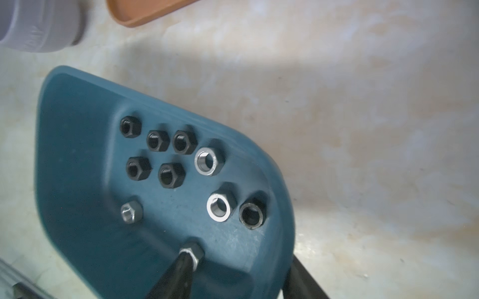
**How far must I translate sideways so my jaws align with the box near (77, 155)? Give it in centimeters. Roughly is fine.**
About 16 cm left, I think.

**How far to go forward till I'm level with the box near (77, 155)? Give it in centimeters. Roughly is fine.**
Close to 9 cm.

